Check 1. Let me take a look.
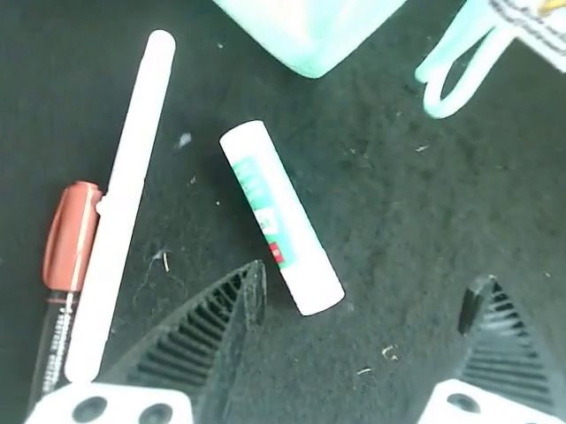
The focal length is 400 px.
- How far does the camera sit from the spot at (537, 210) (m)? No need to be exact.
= 0.23
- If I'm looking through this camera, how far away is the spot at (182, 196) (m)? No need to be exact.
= 0.19
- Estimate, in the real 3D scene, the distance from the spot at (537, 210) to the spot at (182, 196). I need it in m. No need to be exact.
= 0.20
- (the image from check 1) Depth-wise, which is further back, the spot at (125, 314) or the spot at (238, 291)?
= spot at (125, 314)
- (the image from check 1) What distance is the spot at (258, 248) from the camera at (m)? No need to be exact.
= 0.19
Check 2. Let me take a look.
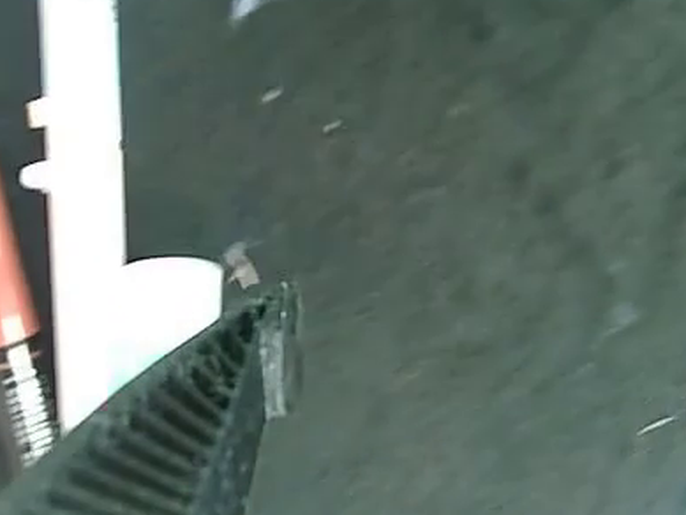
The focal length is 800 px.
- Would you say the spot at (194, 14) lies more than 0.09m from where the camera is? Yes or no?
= yes
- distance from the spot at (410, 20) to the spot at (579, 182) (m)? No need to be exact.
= 0.06
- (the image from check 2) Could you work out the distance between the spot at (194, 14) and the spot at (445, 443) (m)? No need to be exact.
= 0.12
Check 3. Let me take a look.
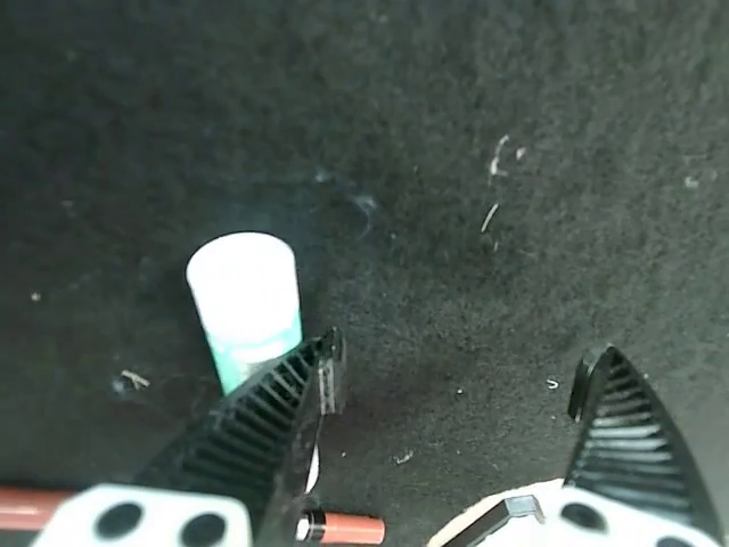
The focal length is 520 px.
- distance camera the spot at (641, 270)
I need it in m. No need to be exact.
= 0.15
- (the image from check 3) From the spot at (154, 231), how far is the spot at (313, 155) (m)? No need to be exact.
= 0.04
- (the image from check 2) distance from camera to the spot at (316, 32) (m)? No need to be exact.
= 0.18
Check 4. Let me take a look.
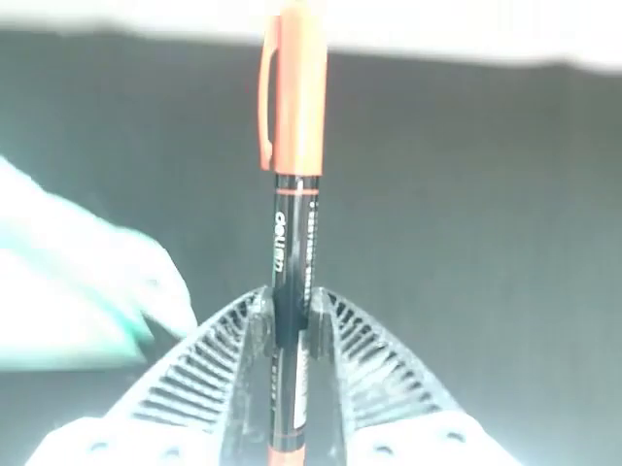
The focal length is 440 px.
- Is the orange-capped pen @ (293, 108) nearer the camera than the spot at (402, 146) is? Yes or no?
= yes
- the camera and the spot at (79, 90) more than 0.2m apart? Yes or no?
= yes
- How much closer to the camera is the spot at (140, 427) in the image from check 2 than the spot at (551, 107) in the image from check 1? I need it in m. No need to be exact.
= 0.15
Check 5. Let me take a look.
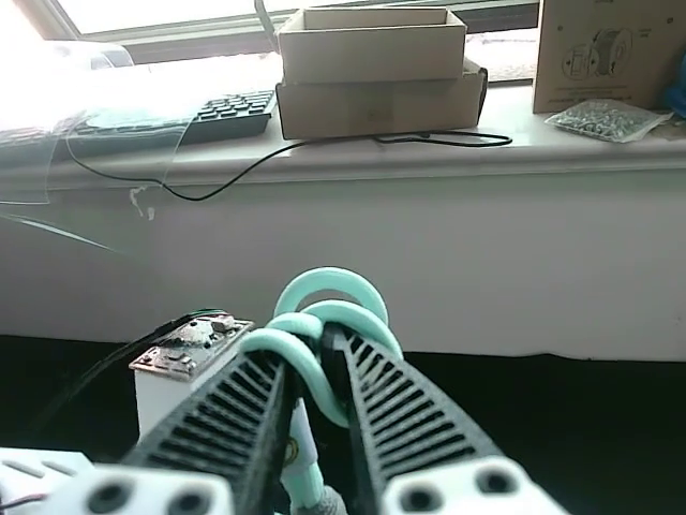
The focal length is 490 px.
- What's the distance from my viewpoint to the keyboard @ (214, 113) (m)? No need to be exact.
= 0.45
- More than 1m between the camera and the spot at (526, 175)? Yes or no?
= no
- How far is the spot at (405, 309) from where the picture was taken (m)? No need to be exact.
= 0.51
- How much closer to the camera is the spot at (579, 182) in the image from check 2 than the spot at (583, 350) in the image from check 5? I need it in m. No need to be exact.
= 0.31
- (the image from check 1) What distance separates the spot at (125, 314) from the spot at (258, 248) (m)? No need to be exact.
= 0.06
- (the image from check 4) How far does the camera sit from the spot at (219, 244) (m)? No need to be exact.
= 0.32
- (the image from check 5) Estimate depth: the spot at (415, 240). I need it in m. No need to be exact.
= 0.45
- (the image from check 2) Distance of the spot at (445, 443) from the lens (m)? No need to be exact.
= 0.21
